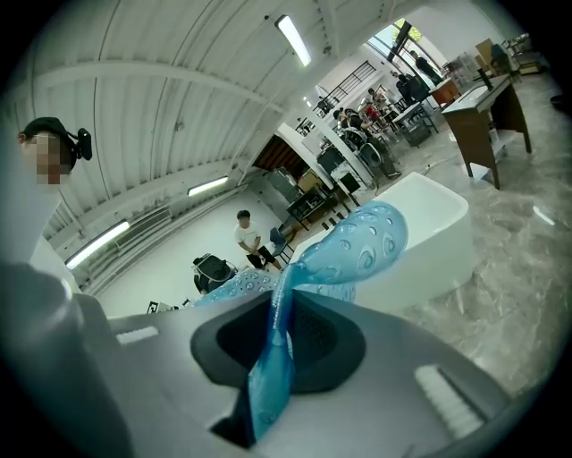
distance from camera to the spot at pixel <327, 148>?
329.2 centimetres
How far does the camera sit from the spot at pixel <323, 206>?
377.5 centimetres
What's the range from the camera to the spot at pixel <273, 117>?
299.0 centimetres
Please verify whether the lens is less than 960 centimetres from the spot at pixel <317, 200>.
yes
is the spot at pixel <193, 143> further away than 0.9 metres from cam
yes
